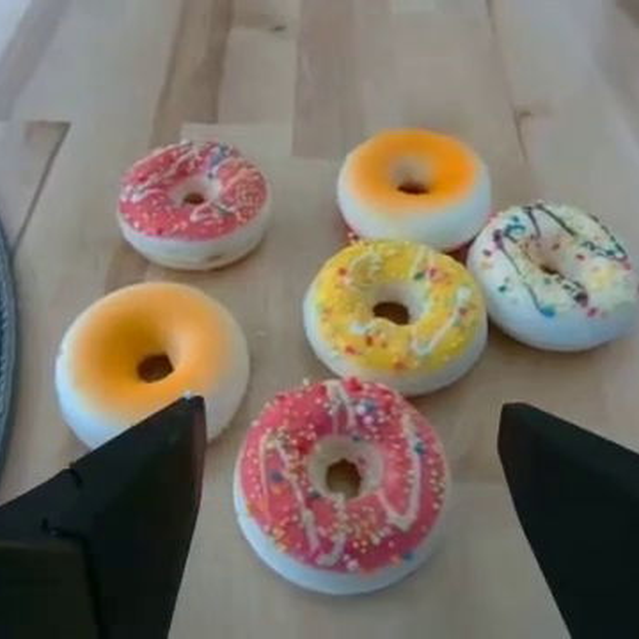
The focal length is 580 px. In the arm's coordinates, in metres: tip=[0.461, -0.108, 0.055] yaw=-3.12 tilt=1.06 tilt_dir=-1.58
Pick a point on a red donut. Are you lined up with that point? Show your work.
Red donut: at (341, 544)
Where the gripper would land if it went straight down: (349, 485)
Gap right in the picture ≈ -0.002 m
Gap up in the picture ≈ -0.014 m
Picture right, in the arm's axes = (cos(yaw), sin(yaw)) = (cos(-3.12), sin(-3.12)) = (-1.000, -0.022)
Picture up, in the arm's axes = (-sin(yaw), cos(yaw)) = (0.022, -1.000)
Move = gap right × picture right + gap up × picture up = -0.002 × (-1.000, -0.022) + (-0.014) × (0.022, -1.000) = (0.002, 0.014) m
Target = tip + move = (0.461, -0.108) + (0.002, 0.014) = (0.463, -0.094) m
Length of the move = √(0.002² + 0.014²) = 0.014 m
Lined up (within 0.02 m)? 0.014 < 0.02, so yes
